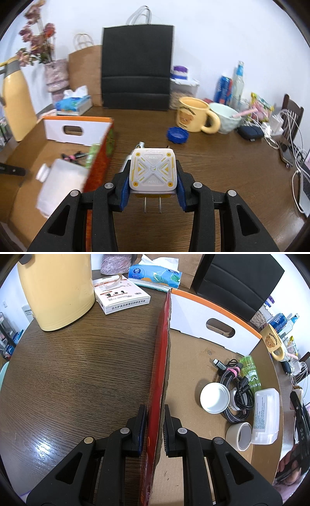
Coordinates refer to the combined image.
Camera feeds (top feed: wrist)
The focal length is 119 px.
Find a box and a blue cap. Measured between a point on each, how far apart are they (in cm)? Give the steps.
Box: pixel (77, 128), depth ≈ 24.8 cm
Blue cap: pixel (178, 135), depth ≈ 29.0 cm
Difference in the image plane ≈ 24.5 cm
Depth difference = 29.0 - 24.8 = 4.2 cm
Straight-line distance = √(difference in the image plane² + depth difference²) = √(24.5² + 4.2²) = 24.9 cm
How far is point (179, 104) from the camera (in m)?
0.33
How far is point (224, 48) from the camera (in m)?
0.37
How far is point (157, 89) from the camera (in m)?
0.40
